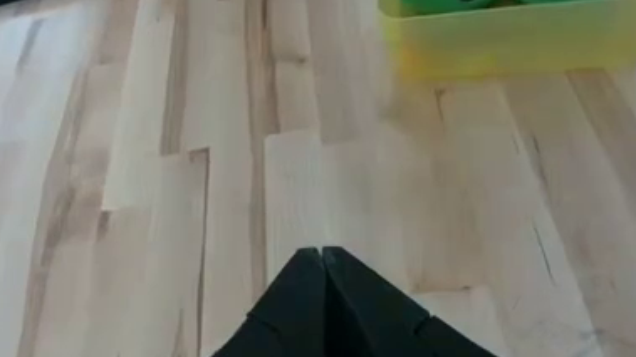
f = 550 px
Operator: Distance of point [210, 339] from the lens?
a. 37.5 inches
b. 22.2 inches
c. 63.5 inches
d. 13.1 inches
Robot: d
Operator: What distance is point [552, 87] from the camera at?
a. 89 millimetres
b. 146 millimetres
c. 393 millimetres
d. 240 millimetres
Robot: c
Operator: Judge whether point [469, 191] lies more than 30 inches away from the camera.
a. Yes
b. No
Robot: b
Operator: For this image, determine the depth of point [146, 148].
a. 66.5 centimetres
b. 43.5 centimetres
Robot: b
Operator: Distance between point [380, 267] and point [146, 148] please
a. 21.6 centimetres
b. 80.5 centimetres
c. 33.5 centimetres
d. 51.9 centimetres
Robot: a
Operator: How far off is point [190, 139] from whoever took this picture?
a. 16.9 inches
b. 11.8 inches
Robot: a
